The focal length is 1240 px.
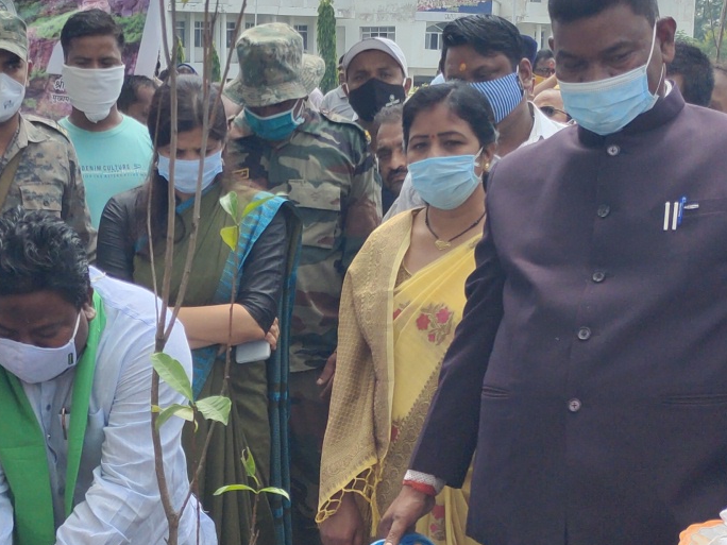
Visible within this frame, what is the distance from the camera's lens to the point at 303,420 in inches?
175

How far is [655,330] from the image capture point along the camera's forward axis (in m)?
2.55

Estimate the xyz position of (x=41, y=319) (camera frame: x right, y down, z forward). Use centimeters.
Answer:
(-73, 10, 275)

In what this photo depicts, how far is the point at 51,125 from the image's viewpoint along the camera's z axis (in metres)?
4.51

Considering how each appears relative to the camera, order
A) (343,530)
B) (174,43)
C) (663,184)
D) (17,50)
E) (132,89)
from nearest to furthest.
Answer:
1. (174,43)
2. (663,184)
3. (343,530)
4. (17,50)
5. (132,89)

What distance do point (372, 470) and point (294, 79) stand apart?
1789 mm

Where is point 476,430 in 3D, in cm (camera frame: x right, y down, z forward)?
(26, 37, 291)

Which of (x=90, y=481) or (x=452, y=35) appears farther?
(x=452, y=35)

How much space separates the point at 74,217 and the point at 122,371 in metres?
1.43

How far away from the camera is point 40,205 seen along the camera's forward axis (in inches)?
166

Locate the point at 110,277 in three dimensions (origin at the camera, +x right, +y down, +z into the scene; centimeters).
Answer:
(-68, 1, 326)

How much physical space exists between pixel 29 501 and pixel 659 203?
1595 millimetres

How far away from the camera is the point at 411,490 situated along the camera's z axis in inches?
114

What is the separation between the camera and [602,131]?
2708mm

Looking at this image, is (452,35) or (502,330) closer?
(502,330)

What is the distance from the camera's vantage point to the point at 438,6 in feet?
151

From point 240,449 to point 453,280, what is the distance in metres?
0.96

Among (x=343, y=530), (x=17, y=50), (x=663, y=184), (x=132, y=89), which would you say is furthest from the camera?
(x=132, y=89)

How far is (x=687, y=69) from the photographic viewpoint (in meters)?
5.35

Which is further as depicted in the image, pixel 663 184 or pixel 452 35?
pixel 452 35

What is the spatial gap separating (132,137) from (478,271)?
265cm

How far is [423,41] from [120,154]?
52131 mm

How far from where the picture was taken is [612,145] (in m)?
2.73
